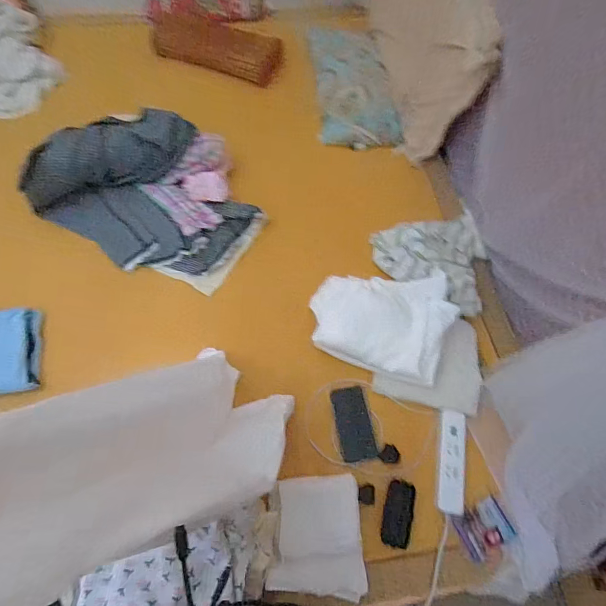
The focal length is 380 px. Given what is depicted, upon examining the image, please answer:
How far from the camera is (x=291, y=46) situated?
1236 mm

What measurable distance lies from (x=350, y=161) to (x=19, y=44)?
1063 mm

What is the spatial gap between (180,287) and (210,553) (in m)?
0.551

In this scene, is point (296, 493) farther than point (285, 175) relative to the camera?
No

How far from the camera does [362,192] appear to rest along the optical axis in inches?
43.10

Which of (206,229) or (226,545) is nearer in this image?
(226,545)

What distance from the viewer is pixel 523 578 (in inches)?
25.90

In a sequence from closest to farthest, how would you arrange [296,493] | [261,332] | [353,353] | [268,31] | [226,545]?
[226,545], [296,493], [353,353], [261,332], [268,31]

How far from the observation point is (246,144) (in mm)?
1110

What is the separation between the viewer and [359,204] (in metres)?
1.094

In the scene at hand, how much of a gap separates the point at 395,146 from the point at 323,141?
208 millimetres

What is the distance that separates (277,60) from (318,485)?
122.5cm

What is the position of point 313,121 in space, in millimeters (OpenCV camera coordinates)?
(31, -536, 1131)

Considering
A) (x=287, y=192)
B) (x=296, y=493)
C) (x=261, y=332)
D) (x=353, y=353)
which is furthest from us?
(x=287, y=192)

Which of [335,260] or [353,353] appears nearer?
[353,353]

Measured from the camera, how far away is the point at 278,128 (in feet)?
3.726

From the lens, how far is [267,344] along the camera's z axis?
924 millimetres

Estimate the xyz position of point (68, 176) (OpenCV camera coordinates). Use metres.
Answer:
(-0.579, -0.312, 0.944)

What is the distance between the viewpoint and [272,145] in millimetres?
1110

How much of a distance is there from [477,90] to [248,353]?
0.792 meters

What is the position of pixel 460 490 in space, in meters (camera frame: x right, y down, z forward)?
(0.293, 0.349, 0.712)

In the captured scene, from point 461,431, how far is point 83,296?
87.3cm

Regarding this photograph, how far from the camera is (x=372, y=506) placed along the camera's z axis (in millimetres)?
719
